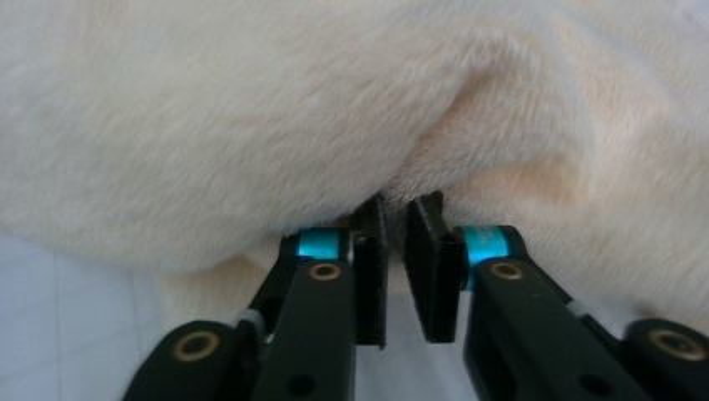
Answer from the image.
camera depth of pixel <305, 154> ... 8.4 centimeters.
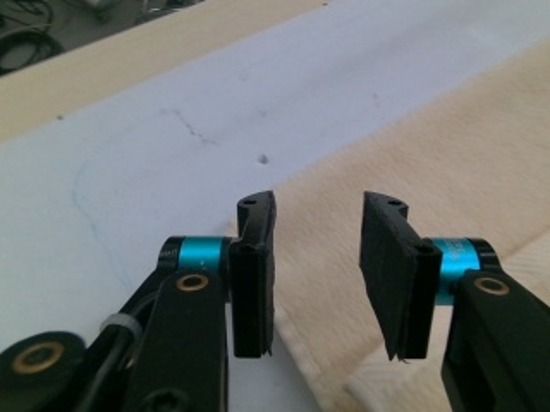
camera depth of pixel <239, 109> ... 22.5 centimeters.
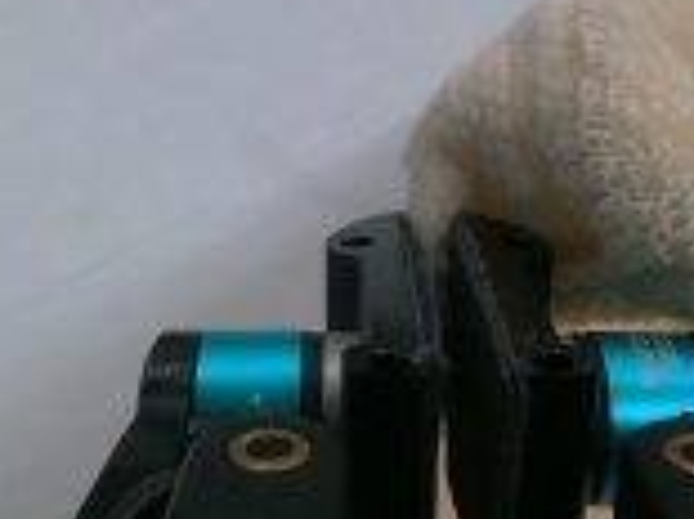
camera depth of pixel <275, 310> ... 19.8 centimeters.
